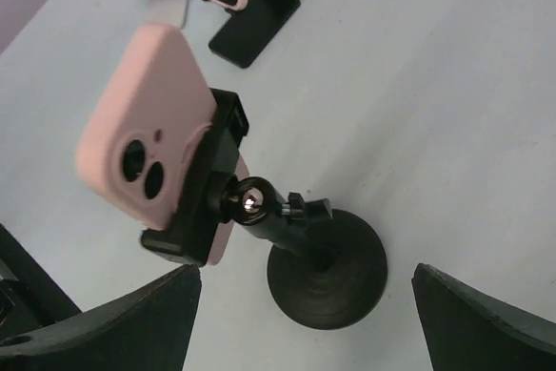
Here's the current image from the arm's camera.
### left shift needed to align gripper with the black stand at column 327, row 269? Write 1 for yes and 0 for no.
0

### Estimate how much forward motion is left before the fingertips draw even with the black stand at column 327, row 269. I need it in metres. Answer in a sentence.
Along where the gripper points, the separation between its tips and the black stand at column 327, row 269 is 0.104 m.

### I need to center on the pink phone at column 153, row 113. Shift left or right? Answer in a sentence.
To grasp the pink phone at column 153, row 113, the jaws have to slide left.

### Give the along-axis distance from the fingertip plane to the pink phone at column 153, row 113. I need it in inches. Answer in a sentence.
In the pointing direction, the distance still to close between the jaws and the pink phone at column 153, row 113 is 1.9 in.

